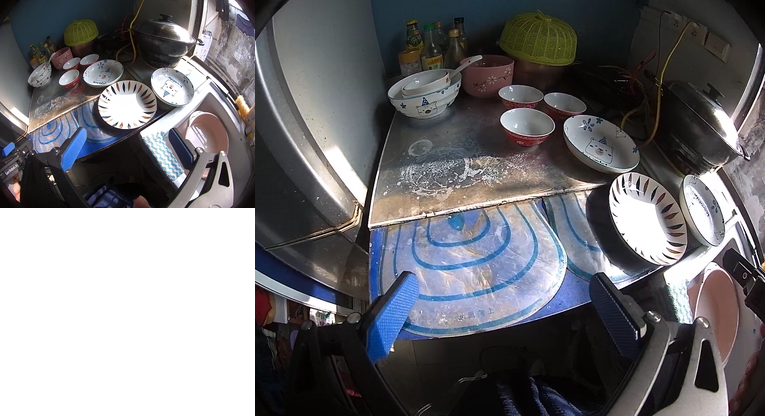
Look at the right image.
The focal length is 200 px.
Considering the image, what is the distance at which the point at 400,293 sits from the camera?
86mm

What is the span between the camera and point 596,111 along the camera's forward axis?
0.52 metres

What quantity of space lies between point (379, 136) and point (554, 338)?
1053mm

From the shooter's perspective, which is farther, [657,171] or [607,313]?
[657,171]

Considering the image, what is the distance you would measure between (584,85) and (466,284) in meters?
0.62

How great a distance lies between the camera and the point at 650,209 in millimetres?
338

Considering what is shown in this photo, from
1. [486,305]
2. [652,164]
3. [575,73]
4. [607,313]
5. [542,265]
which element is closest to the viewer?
[607,313]

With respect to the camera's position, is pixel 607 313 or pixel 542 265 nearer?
pixel 607 313

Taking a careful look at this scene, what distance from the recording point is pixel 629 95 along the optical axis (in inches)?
17.50

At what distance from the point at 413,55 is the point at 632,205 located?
2.098 ft

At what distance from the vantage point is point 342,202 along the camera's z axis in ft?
0.89

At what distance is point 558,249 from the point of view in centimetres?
29.7

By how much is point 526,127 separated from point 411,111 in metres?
0.26

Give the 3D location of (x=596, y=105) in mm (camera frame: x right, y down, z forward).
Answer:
(267, -315, 537)

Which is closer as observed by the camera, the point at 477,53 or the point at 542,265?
the point at 542,265

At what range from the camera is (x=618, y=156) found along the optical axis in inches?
15.57

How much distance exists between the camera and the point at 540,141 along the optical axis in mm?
373

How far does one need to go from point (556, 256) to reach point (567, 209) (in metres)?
0.09

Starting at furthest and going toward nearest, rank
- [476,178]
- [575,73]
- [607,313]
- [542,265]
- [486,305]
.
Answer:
[575,73]
[476,178]
[542,265]
[486,305]
[607,313]

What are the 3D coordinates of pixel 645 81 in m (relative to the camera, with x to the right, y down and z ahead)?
(0.445, -0.417, 0.465)

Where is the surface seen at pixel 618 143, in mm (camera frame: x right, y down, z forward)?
(256, -152, 416)

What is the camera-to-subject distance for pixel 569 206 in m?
0.34

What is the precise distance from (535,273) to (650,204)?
0.28m
